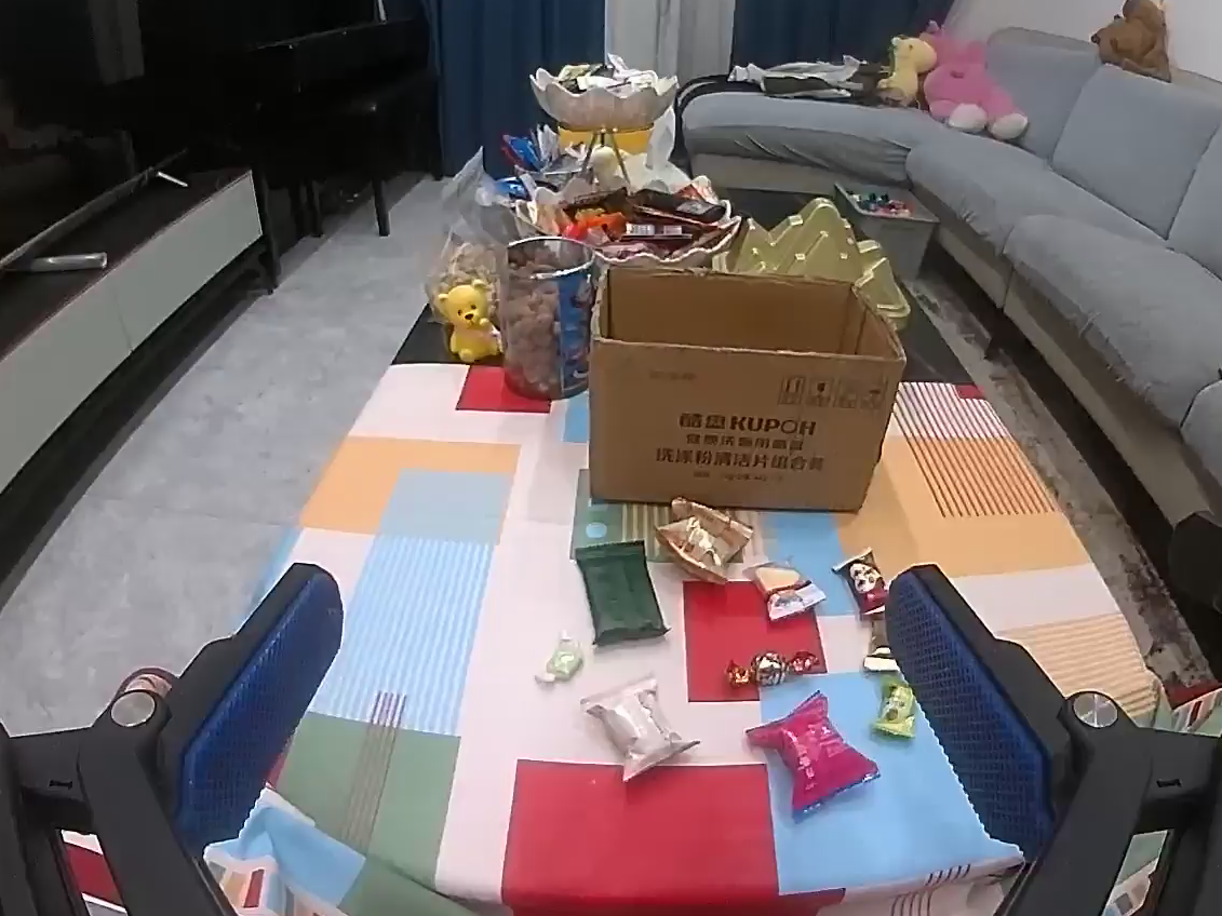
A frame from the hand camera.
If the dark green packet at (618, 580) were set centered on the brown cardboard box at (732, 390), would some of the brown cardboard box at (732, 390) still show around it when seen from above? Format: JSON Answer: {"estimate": "yes"}
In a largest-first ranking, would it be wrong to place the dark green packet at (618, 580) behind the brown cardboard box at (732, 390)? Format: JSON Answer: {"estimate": "no"}
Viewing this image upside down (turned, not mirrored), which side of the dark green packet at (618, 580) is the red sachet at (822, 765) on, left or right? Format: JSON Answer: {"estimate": "left"}
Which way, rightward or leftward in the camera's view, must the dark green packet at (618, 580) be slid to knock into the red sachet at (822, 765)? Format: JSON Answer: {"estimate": "rightward"}
